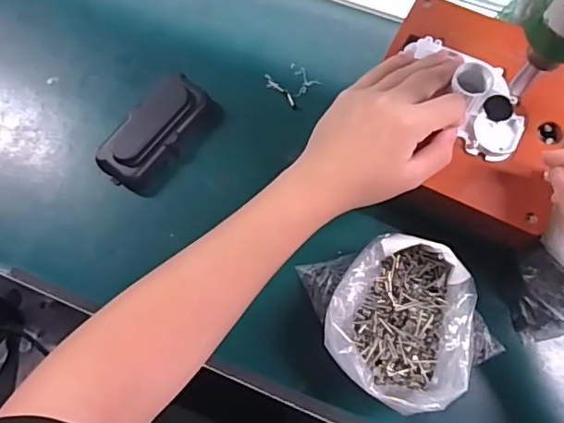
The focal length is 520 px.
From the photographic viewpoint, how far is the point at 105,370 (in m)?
0.303

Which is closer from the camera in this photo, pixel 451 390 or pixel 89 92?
pixel 451 390

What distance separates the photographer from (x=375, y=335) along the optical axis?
14.26 inches

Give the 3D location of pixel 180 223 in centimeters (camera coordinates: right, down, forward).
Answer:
(-8.5, 1.0, 43.8)

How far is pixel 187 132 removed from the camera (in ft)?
1.455

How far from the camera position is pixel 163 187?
1.444ft

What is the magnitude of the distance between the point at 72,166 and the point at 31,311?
223 mm

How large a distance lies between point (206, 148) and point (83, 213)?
0.119 meters

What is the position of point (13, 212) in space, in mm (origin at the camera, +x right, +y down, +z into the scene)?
(-231, 1, 449)

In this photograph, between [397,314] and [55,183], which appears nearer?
[397,314]

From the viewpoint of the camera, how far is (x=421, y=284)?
1.235 ft

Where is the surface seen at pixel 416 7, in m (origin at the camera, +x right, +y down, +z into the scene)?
(0.105, -0.159, 0.407)

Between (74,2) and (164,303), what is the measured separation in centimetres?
33.9

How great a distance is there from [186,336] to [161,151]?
6.77 inches

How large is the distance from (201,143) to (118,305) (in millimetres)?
171

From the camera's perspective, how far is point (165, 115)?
438mm

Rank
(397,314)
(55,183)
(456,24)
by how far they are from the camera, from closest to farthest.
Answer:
(397,314), (456,24), (55,183)

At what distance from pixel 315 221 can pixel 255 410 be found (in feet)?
1.219

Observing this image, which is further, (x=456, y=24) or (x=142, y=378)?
(x=456, y=24)

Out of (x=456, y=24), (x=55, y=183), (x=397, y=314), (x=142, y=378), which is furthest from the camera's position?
(x=55, y=183)

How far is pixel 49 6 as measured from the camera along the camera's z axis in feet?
1.648

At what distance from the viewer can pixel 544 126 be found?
1.240 feet

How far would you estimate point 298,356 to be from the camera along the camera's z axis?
0.404 metres
